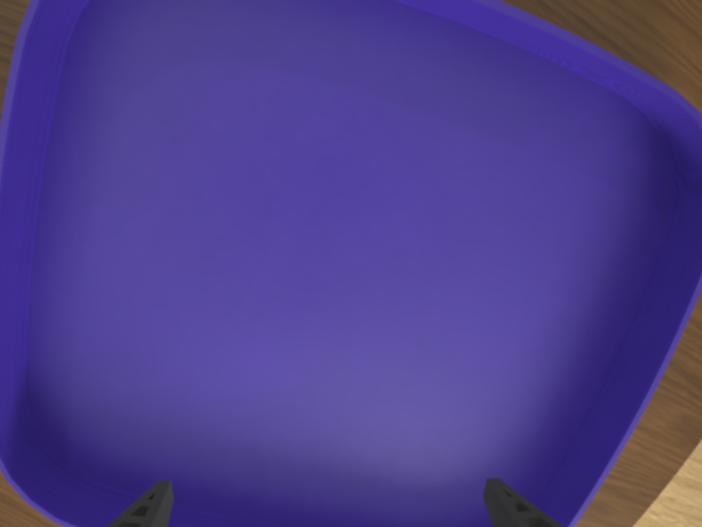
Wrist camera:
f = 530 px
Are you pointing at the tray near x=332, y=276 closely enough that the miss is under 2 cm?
no
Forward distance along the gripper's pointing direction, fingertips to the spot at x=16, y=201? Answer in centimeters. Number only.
7.4
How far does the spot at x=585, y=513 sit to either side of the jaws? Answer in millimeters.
right: 164
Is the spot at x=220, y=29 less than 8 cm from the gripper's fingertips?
no
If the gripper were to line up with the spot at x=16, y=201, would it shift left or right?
left
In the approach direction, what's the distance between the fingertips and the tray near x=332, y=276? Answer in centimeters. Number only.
9.5
